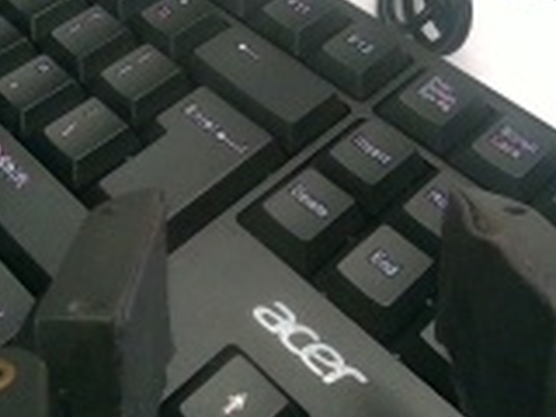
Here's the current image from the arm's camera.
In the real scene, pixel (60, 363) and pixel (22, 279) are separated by 7.1 cm, point to point.
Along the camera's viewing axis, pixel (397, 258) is 13.9 cm out.
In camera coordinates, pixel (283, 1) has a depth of 18.0 cm.
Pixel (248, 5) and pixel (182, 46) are 2.1 cm apart.
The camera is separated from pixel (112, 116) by 15.7 cm.
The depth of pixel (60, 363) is 7.3 cm.
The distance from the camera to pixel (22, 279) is 13.9 cm.
